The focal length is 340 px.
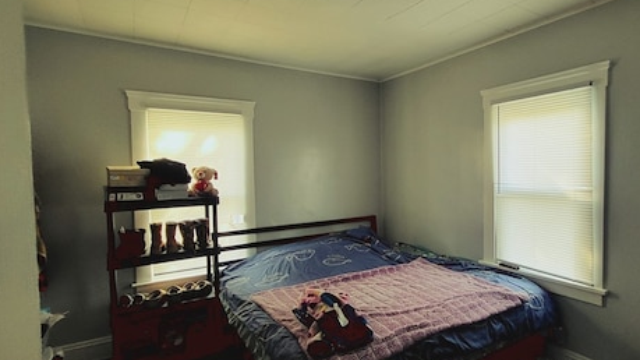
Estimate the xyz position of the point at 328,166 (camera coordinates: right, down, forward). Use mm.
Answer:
(120, -142, 3737)

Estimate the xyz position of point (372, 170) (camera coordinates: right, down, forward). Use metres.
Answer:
(0.66, -0.10, 3.99)

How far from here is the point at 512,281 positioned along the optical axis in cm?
234

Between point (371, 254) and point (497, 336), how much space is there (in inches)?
53.3

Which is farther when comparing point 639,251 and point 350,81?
point 350,81

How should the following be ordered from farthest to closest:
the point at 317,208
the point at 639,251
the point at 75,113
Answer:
1. the point at 317,208
2. the point at 75,113
3. the point at 639,251

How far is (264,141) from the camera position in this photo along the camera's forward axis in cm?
341

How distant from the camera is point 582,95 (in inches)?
80.9

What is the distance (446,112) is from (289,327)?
2365mm

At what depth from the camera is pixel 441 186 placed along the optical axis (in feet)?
10.5

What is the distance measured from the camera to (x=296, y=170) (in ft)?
11.7

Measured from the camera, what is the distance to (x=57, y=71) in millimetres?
2733

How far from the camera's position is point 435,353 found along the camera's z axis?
171 centimetres

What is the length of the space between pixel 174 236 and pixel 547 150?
9.39ft

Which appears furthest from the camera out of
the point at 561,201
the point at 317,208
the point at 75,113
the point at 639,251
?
the point at 317,208

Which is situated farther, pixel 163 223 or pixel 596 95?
pixel 163 223

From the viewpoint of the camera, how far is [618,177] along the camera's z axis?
1887 millimetres

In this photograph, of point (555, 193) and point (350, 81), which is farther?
point (350, 81)

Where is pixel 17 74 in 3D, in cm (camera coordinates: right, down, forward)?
(-51, -18, 66)

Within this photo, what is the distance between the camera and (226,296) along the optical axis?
257 cm

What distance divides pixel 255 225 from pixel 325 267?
2.85 ft

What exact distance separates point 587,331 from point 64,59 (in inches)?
164

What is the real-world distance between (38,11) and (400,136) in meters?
3.05
